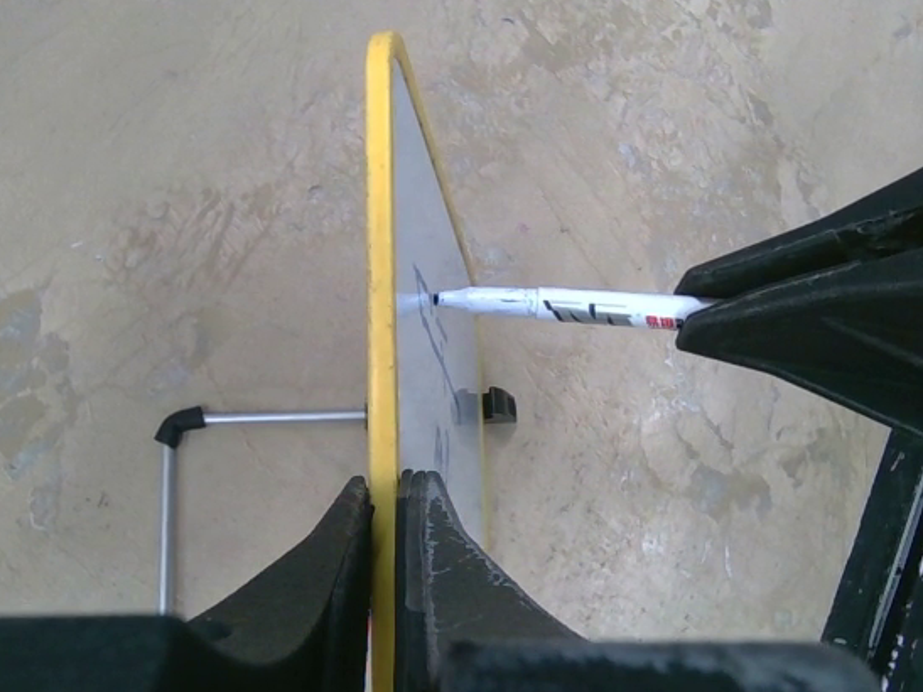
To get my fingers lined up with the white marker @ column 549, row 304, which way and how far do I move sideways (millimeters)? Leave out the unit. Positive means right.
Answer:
+40
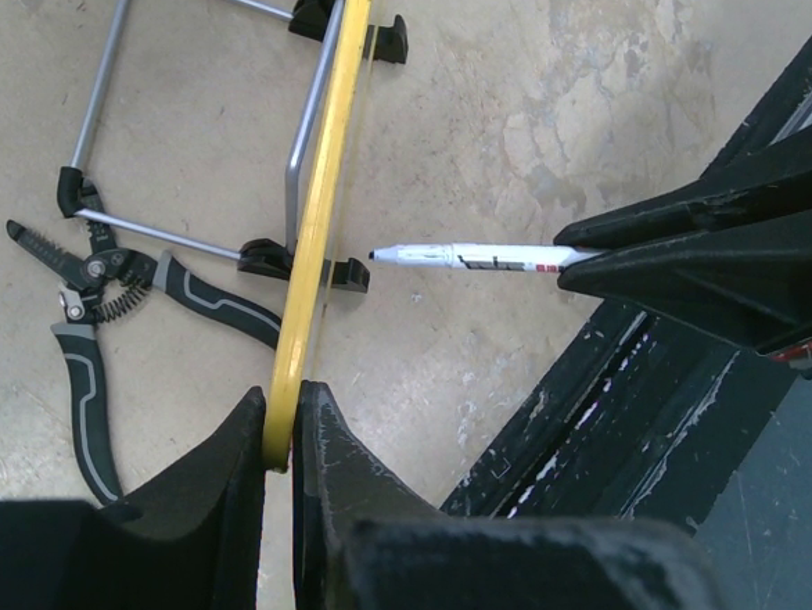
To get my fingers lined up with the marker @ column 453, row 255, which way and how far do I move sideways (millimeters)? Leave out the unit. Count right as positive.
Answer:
+57
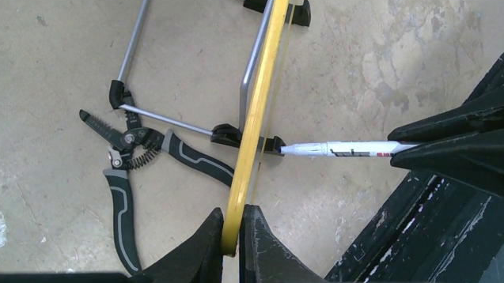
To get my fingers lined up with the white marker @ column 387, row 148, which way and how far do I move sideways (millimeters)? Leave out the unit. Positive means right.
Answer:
+91
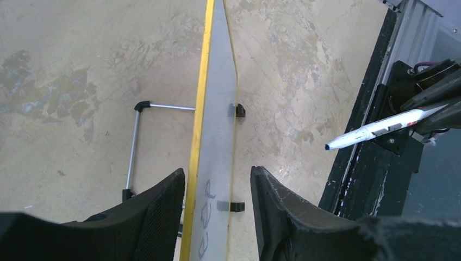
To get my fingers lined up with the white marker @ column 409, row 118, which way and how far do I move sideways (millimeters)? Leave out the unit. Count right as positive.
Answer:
+129
